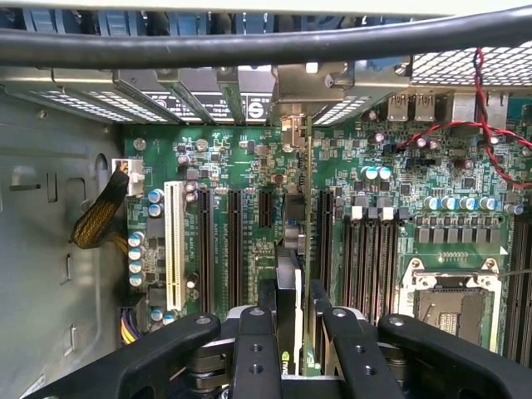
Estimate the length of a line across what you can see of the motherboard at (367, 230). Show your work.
Physical size ≈ 27.6 cm
Edges: (127, 217), (513, 239)
Apparent size = √((513 − 127)² + (239 − 217)²) = 387 px
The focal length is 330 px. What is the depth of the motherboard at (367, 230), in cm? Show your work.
Depth = focal length × physical size / apparent size = 330 × 27.6 / 387 = 23.5 cm
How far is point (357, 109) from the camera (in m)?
0.155
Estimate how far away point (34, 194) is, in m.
0.142
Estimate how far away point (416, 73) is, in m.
0.161
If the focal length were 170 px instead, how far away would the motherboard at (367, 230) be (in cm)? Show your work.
Depth = focal length × physical size / apparent size = 170 × 27.6 / 387 = 12.1 cm
